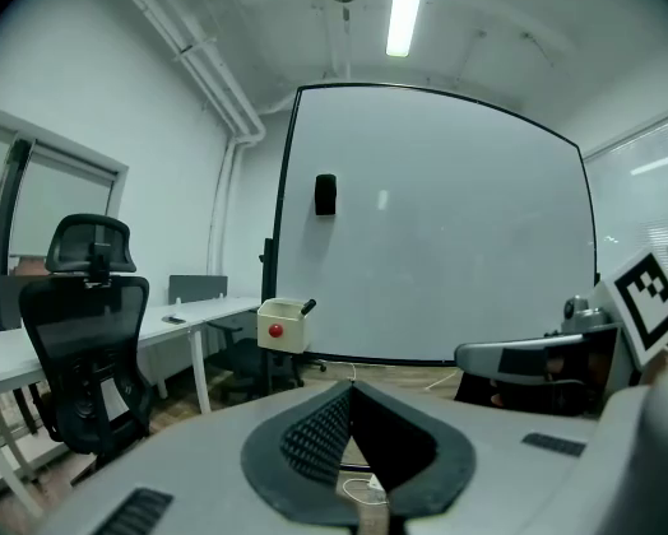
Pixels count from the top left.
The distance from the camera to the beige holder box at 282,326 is 41.0 cm.
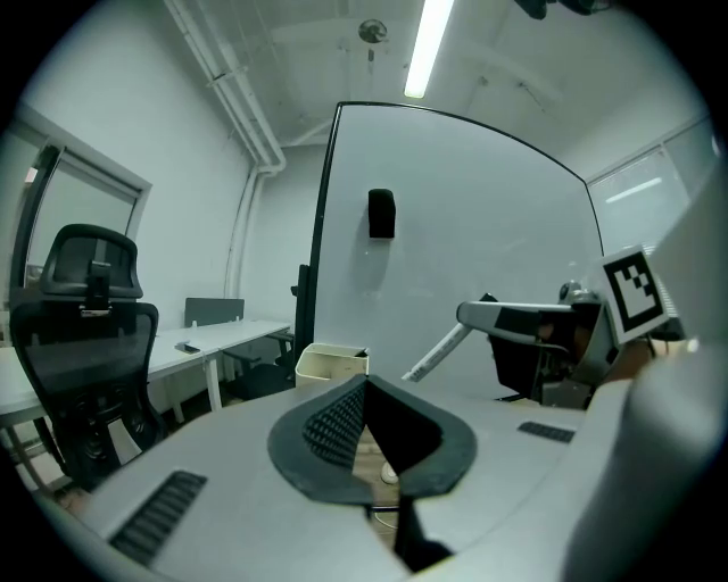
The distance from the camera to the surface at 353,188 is 36.7 cm.
